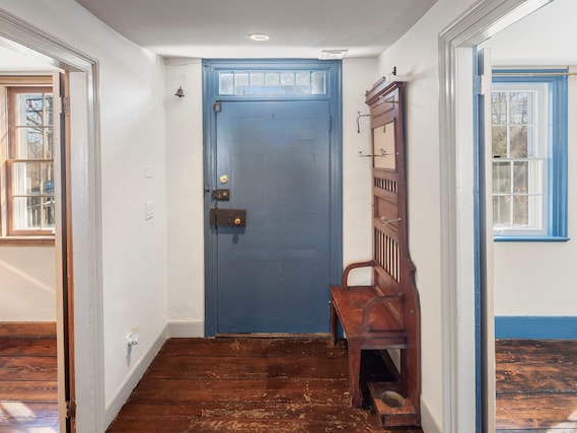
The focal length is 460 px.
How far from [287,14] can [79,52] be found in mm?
1099

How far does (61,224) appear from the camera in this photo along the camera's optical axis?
7.63 ft

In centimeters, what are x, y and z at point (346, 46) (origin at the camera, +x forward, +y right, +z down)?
(329, 41, -121)

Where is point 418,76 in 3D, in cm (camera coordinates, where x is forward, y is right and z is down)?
(263, 74, -79)

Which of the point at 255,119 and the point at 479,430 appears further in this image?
the point at 255,119

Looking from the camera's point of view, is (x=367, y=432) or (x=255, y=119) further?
(x=255, y=119)

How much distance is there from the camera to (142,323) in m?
3.23

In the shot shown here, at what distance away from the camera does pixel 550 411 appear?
2.72 m

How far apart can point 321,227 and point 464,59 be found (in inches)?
78.6

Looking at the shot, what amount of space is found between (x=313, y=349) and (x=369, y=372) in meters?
0.53

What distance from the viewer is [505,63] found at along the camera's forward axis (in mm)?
3691

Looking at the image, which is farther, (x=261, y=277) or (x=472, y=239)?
(x=261, y=277)

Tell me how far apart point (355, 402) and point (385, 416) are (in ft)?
0.79

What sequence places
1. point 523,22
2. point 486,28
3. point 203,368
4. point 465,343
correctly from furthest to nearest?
point 203,368
point 523,22
point 465,343
point 486,28

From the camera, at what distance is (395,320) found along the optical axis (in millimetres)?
2935

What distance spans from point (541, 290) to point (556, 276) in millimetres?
168

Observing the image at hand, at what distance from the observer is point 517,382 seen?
308 centimetres

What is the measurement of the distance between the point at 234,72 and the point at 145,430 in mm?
2706

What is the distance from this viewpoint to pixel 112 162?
264 cm

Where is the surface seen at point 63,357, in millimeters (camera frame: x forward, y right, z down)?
(2374, -1159, 726)

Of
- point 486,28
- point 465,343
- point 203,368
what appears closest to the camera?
point 486,28

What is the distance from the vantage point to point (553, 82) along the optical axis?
147 inches

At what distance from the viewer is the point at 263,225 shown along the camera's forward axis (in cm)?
386
